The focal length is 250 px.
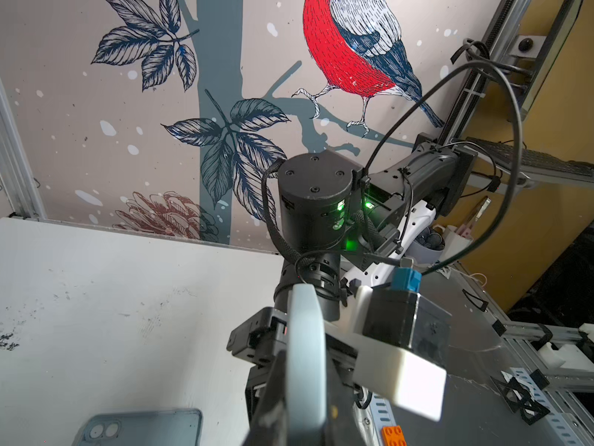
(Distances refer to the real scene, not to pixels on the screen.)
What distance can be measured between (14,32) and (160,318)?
22.74 inches

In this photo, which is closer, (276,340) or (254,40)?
(276,340)

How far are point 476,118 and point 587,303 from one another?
1128 millimetres

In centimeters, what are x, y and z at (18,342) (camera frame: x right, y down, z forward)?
(-44.2, 17.7, 40.9)

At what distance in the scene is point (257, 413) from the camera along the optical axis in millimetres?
66

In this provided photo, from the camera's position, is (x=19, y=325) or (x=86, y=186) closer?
(x=19, y=325)

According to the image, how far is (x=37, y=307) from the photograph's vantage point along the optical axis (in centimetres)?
45.9

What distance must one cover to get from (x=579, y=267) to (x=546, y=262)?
0.31 metres

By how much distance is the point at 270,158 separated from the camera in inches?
24.41

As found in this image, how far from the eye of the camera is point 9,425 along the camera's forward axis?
335 mm

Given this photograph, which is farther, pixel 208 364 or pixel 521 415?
pixel 521 415

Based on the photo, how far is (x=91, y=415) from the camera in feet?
1.18

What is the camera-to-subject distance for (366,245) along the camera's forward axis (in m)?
0.26

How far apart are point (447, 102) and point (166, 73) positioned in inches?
24.69

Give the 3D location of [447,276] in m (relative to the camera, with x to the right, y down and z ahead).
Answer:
(0.485, 0.160, 0.800)

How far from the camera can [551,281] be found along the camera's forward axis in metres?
1.17

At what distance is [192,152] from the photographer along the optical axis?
60.5cm
